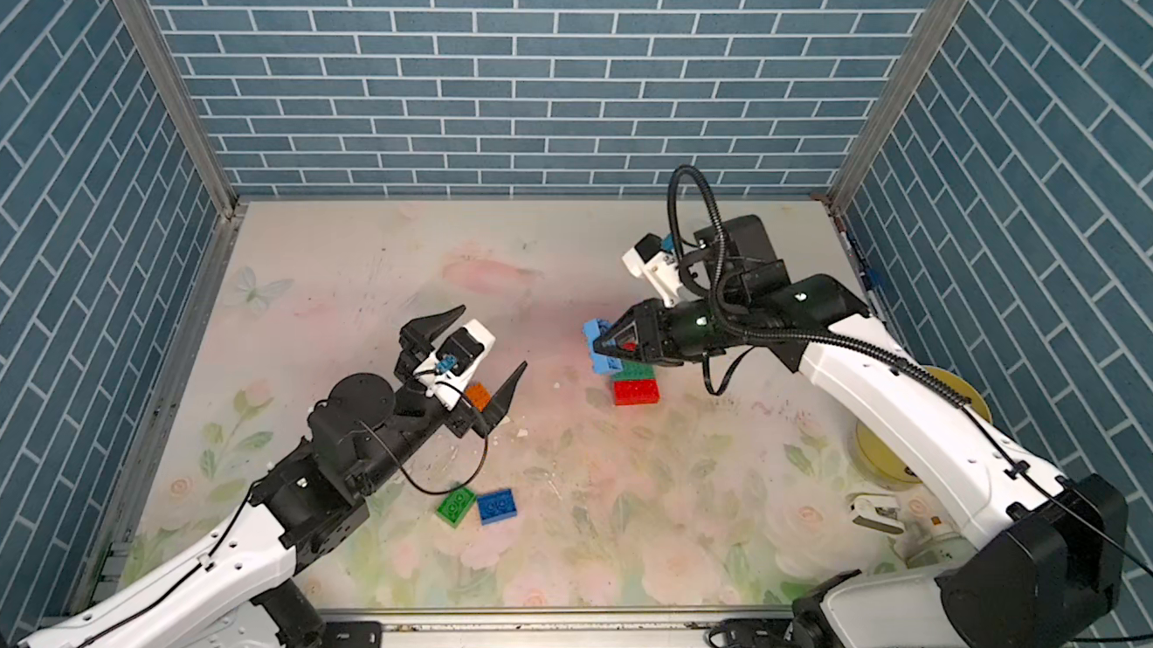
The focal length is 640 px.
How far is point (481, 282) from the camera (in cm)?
111.2
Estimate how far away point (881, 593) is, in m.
0.578
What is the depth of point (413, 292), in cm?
109.7
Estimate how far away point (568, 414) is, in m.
0.961
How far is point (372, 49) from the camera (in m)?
1.026
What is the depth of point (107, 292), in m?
0.902
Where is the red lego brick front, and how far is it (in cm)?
(626, 391), 93.9 cm
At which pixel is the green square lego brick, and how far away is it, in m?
(457, 502), 0.857 m
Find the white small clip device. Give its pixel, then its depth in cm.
(874, 511), 84.8 cm
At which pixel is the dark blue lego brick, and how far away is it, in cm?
(493, 507), 85.9 cm
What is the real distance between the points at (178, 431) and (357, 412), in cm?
55.3
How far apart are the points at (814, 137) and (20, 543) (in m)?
1.316
